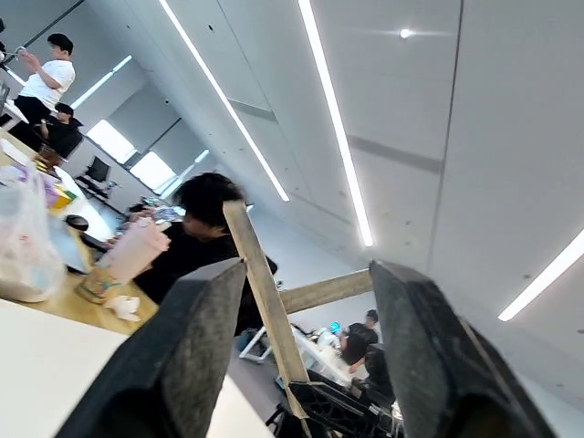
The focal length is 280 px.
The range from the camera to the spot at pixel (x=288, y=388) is 24cm.
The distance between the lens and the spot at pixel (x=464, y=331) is 6cm.
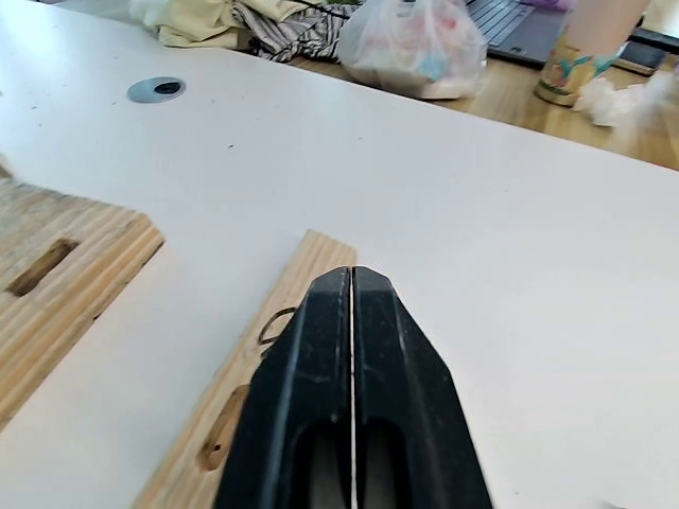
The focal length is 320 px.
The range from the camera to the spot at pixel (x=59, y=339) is 16cm.
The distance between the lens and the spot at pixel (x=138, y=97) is 34cm.
